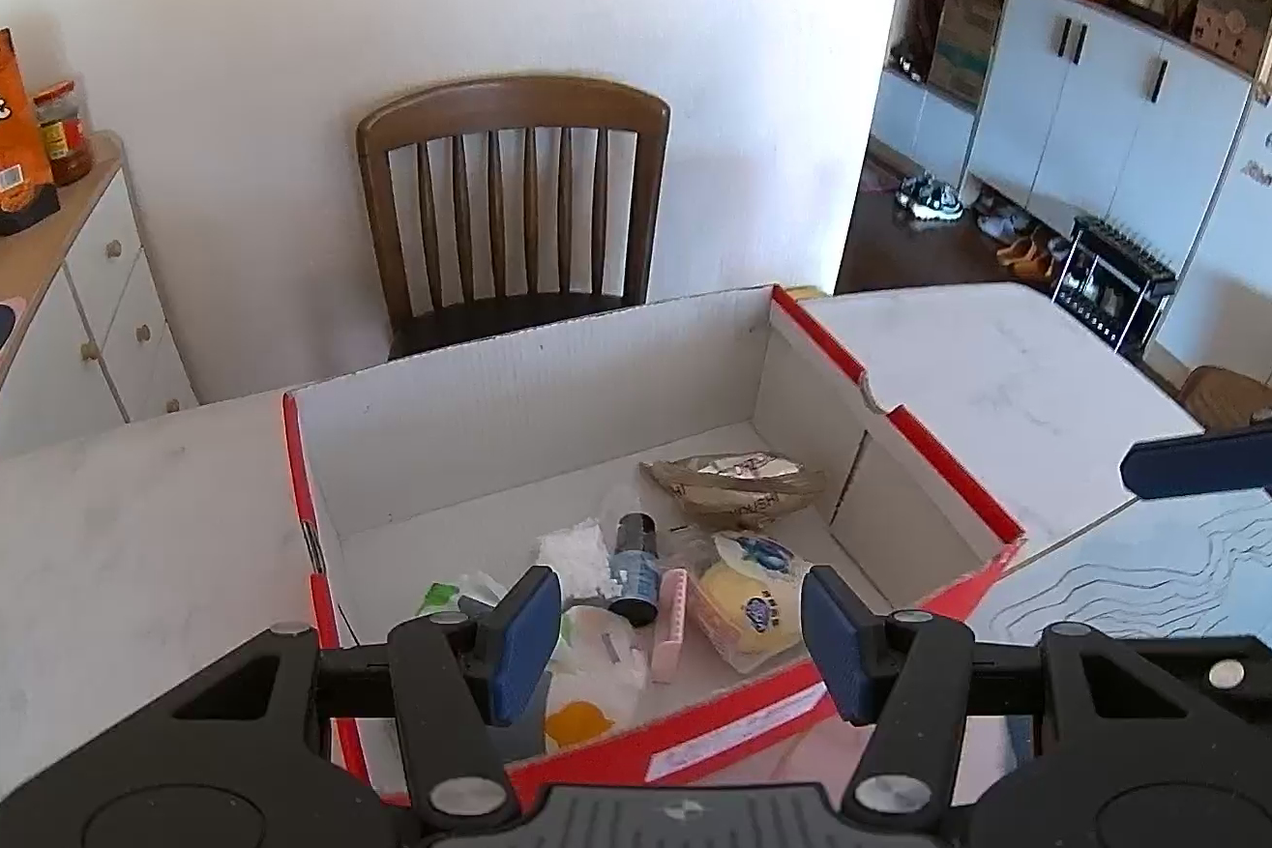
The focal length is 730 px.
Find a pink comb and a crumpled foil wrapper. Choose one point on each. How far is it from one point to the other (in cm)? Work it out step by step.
Pink comb: at (669, 627), depth: about 33.2 cm
Crumpled foil wrapper: at (734, 482), depth: about 36.5 cm
Offset in the image plane: about 7.3 cm
Depth offset = 36.5 - 33.2 = 3.3 cm
Straight-line distance = sqrt(offset in the image plane^2 + depth offset^2) = sqrt(7.3^2 + 3.3^2) = 8.0 cm
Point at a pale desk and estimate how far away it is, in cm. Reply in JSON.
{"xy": [108, 501], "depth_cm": 37.1}
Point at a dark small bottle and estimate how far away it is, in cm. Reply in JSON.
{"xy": [636, 549], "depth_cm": 37.4}
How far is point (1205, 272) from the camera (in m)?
1.727
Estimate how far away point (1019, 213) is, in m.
2.447
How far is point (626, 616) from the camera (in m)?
0.349
